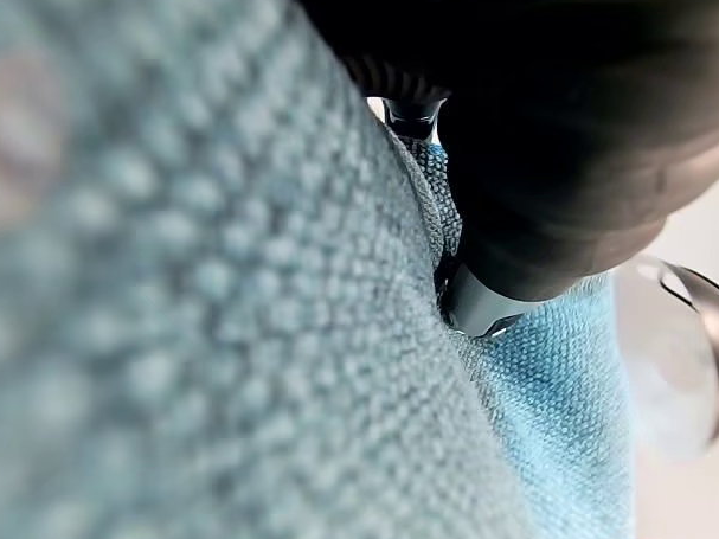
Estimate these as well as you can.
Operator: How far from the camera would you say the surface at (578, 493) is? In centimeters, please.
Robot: 9.4 cm
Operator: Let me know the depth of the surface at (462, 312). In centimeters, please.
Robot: 8.7 cm
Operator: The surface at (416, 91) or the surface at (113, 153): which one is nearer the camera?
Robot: the surface at (113, 153)
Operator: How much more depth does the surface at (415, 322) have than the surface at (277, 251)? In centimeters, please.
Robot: 2.1 cm
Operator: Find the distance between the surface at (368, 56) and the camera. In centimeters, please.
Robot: 7.1 cm
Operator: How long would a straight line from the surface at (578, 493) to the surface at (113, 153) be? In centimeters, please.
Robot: 12.3 cm
